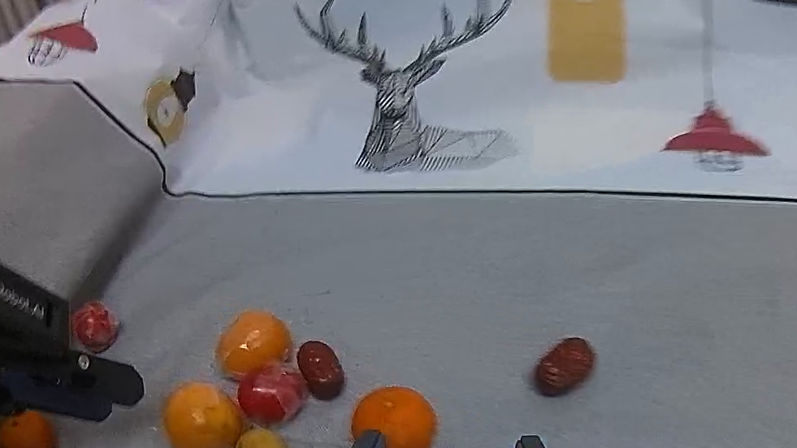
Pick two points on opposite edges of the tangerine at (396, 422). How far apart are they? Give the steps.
Physical size ≈ 3.8 cm
Endpoints: (362, 398), (430, 446)
Size in the image = sqrt((430 - 362)^2 + (446 - 398)^2) = 83 px
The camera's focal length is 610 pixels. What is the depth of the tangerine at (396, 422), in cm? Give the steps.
Distance from the camera = focal length * physical size / size in the image = 610 * 3.8 / 83 = 27.9 cm
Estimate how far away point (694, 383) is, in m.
0.28
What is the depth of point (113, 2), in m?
0.45
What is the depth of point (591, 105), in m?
0.46
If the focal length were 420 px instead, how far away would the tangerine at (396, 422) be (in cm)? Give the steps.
Distance from the camera = focal length * physical size / size in the image = 420 * 3.8 / 83 = 19.2 cm
